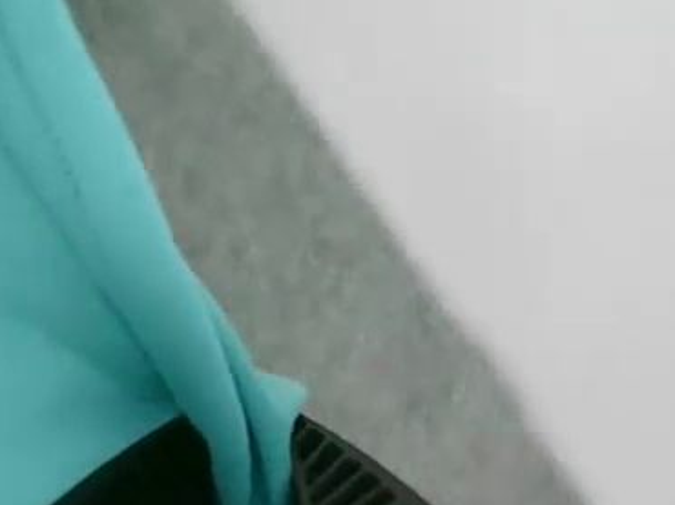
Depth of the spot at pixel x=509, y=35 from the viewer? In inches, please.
12.4 inches
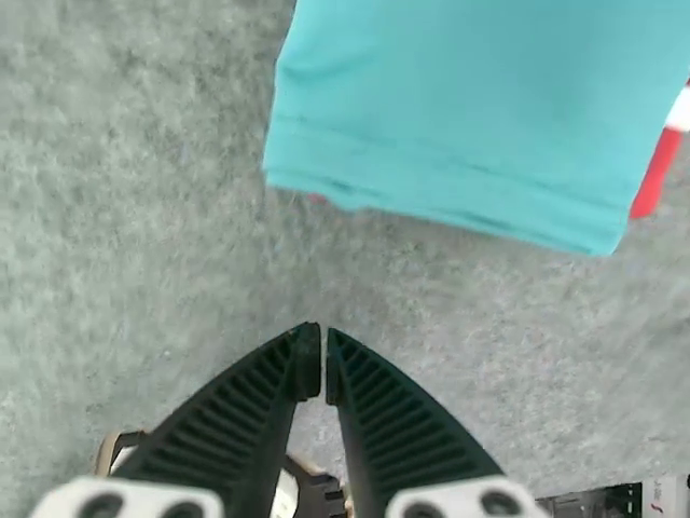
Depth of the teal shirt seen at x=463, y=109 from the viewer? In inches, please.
6.8 inches
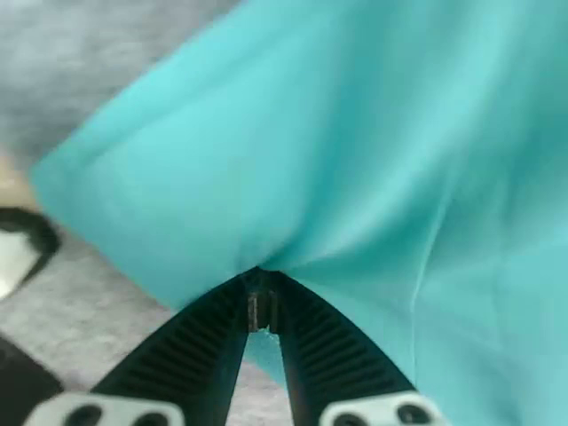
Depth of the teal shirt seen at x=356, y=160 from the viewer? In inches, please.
3.5 inches
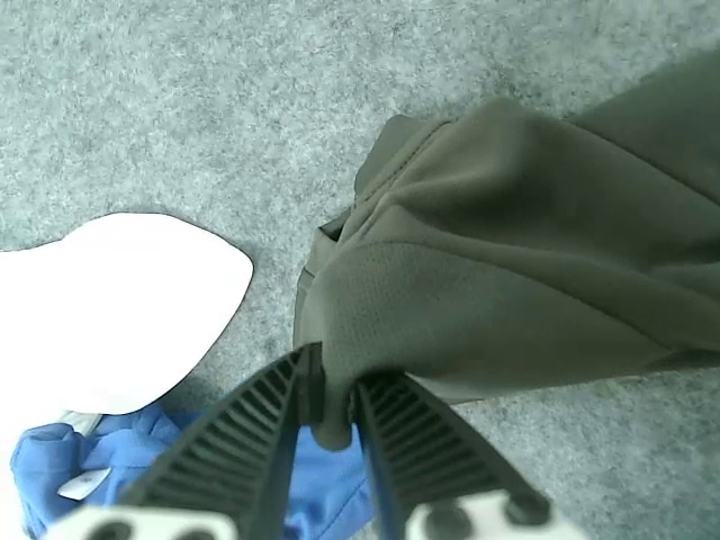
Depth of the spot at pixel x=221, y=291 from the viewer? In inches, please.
9.7 inches
